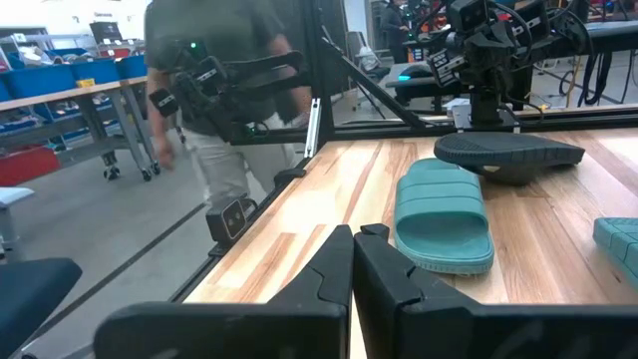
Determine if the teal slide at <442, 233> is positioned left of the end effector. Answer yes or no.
no
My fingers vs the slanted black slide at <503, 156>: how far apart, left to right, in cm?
23.0 cm to the right
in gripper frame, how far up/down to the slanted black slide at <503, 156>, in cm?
6.3 cm down
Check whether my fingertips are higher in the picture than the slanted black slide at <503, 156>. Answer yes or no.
no
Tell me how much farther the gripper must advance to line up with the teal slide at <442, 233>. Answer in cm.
~20.8 cm
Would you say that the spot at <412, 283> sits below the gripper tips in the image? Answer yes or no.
yes
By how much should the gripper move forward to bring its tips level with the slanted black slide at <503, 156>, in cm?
~31.3 cm
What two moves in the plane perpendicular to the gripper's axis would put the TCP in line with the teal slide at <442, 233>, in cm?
11.9 cm to the right / 11.8 cm down
